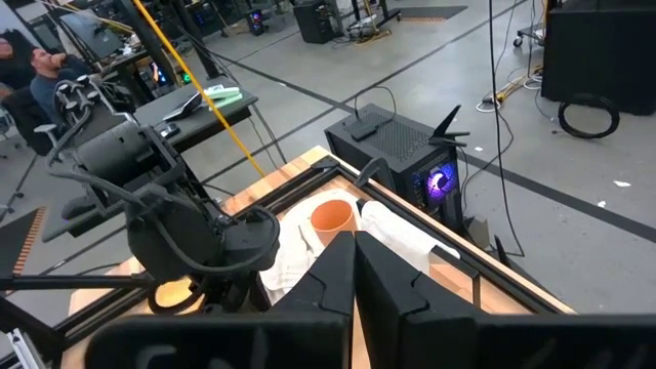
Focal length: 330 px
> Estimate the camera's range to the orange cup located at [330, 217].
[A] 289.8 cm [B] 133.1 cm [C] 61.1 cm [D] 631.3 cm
[C]
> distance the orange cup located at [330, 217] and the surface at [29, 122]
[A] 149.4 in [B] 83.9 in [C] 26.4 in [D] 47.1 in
[A]
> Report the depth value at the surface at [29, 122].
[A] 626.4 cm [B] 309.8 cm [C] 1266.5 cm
[B]
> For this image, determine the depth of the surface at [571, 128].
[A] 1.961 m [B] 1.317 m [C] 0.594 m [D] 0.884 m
[A]
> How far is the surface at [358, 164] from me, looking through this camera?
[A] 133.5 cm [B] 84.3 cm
[A]
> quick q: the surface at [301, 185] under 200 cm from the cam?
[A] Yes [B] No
[A]
